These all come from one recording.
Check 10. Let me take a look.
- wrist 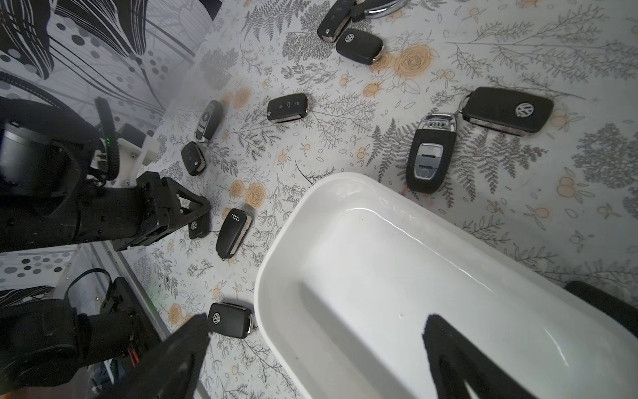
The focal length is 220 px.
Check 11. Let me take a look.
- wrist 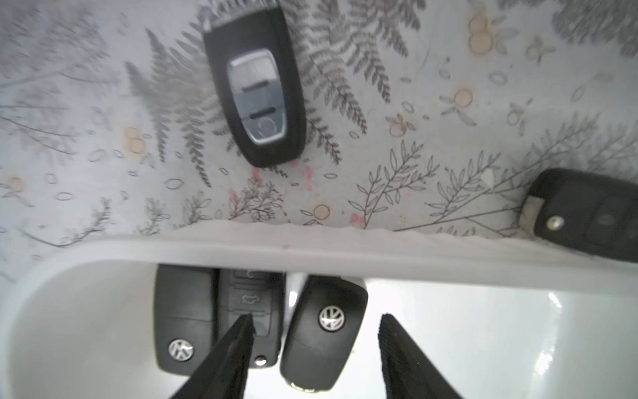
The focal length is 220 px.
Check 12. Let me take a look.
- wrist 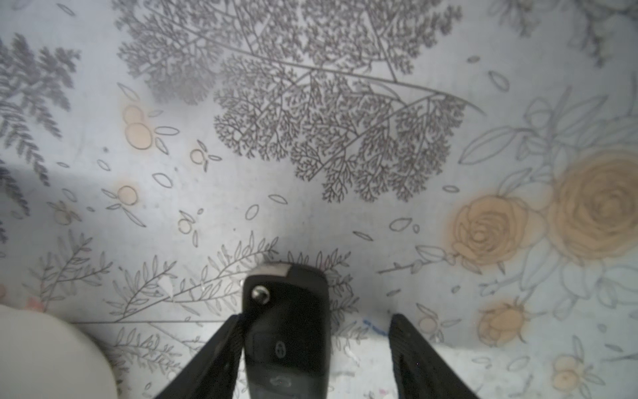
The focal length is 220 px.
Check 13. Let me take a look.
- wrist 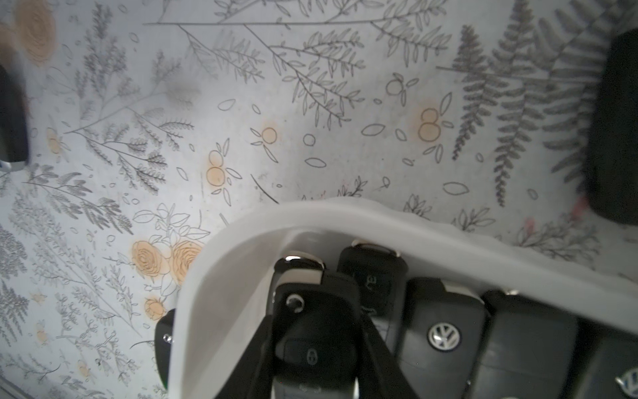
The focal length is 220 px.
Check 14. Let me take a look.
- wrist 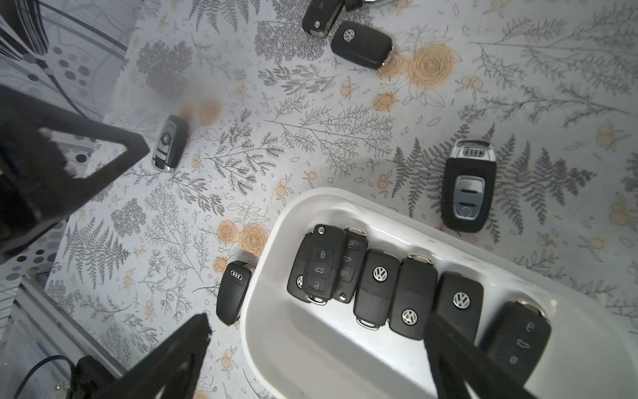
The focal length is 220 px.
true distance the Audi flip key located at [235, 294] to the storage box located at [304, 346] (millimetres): 91
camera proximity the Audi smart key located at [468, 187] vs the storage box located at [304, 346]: Audi smart key
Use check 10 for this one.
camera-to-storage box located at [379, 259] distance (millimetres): 231
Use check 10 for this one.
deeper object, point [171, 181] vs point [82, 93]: point [82, 93]
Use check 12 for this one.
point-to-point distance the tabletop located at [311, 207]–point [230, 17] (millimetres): 70
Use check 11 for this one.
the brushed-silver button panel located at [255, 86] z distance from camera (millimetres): 100
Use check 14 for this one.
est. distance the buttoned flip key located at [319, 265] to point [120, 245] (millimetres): 330
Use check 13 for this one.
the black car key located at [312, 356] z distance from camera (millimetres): 80
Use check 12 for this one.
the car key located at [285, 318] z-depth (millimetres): 85
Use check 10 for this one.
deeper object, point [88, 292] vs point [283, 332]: point [88, 292]
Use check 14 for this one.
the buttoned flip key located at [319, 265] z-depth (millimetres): 209
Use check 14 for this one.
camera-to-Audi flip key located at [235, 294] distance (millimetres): 252
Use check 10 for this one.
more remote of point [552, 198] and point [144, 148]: point [144, 148]
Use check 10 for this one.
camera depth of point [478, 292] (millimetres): 192
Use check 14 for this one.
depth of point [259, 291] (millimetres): 203
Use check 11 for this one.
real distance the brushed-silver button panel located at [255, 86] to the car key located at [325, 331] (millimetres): 113
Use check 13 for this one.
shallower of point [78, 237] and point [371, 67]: point [371, 67]
